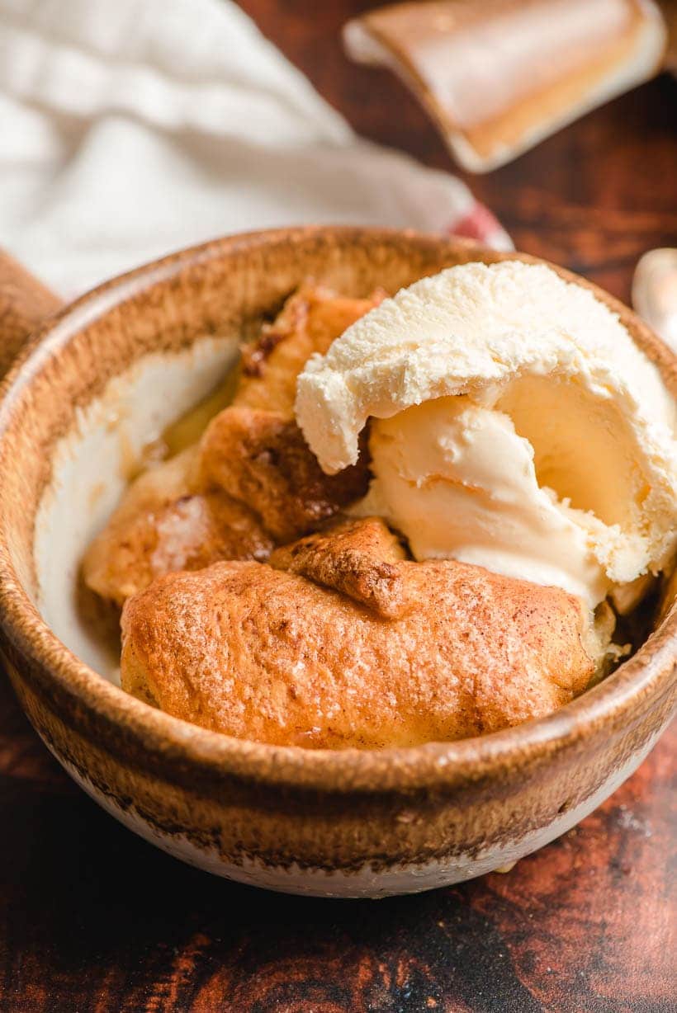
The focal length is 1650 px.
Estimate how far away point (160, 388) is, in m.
0.383
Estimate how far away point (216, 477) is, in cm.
35.3
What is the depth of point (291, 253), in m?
0.380
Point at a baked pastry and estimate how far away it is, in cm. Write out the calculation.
Location: (352, 644)
Opposite edges: (125, 644), (588, 652)
Span in the image = √((588 − 125)² + (652 − 644)²) = 463 px
Physical span ≈ 8.6 cm
Distance = focal length × physical span ÷ span in the image = 1650 × 8.6 ÷ 463 = 30.6 cm
